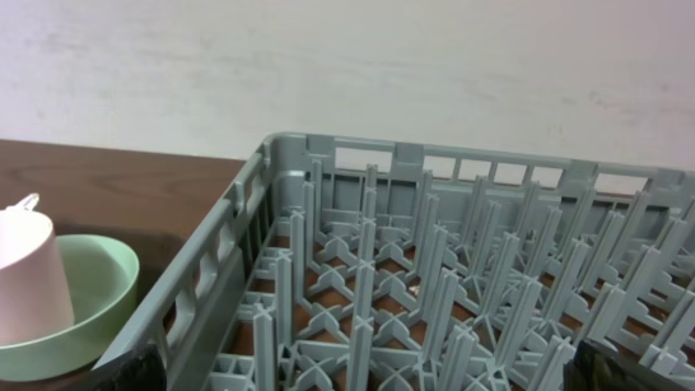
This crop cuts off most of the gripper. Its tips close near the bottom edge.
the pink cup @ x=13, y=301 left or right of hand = left
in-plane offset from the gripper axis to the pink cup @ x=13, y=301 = left by 20.3cm, down by 6.7cm
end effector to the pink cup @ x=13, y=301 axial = 12.6cm
